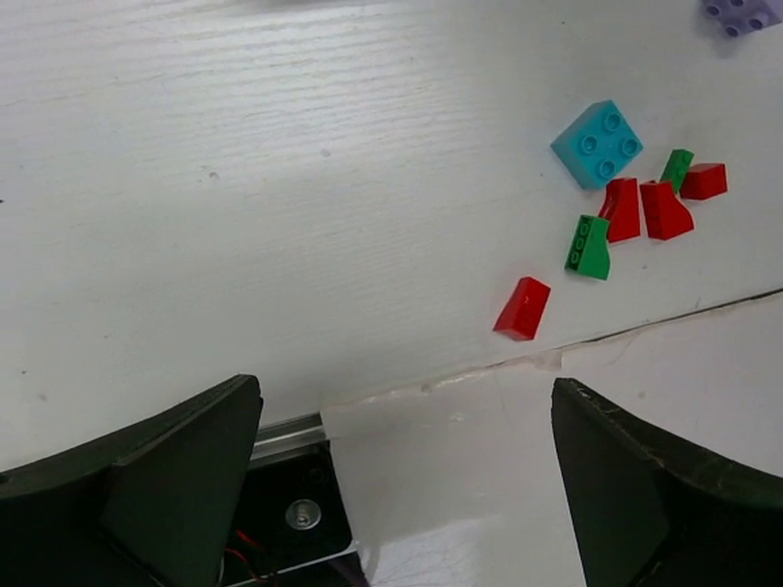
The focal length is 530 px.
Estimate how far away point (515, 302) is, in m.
0.294
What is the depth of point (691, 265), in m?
0.320
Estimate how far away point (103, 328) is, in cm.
26.0
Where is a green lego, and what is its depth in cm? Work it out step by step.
Position in the image: (589, 250)
Edges: (585, 274), (603, 218)
Size in pixels = √((603 − 585)² + (274 − 218)²) = 59 px
Real size ≈ 3.1 cm
Distance from the camera = focal length × real size / size in pixels = 530 × 3.1 / 59 = 27.8 cm
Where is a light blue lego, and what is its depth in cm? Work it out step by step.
Position in the image: (598, 145)
Edges: (575, 120), (621, 170)
Size in pixels = √((621 − 575)² + (170 − 120)²) = 68 px
Real size ≈ 3.6 cm
Distance from the camera = focal length × real size / size in pixels = 530 × 3.6 / 68 = 28.1 cm
